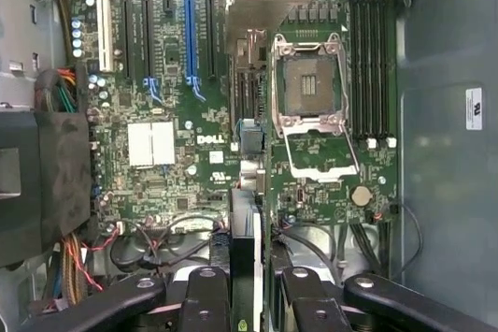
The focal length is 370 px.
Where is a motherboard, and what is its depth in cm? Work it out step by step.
Position in the image: (282, 114)
Edges: (87, 81), (394, 69)
Size in the image = √((394 - 87)² + (81 - 69)²) = 307 px
True size ≈ 30.4 cm
Distance from the camera = focal length · true size / size in the image = 370 · 30.4 / 307 = 36.6 cm
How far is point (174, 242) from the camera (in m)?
0.369
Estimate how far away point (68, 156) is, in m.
0.292
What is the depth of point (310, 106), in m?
0.367
